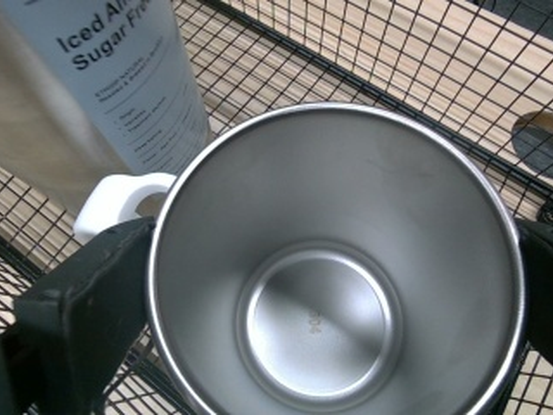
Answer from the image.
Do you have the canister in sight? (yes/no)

yes

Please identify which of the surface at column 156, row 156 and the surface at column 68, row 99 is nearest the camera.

the surface at column 68, row 99

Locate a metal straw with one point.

no metal straw in view

